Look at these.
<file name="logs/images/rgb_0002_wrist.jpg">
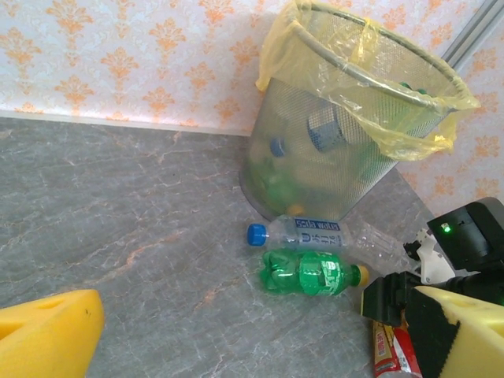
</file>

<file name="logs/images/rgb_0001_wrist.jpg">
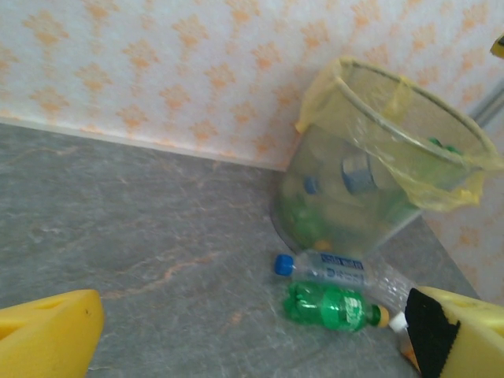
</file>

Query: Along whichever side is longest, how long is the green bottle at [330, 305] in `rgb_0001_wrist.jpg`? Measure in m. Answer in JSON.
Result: {"result_m": 0.147}
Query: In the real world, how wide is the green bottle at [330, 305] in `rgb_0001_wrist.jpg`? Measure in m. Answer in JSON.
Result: {"result_m": 0.060}
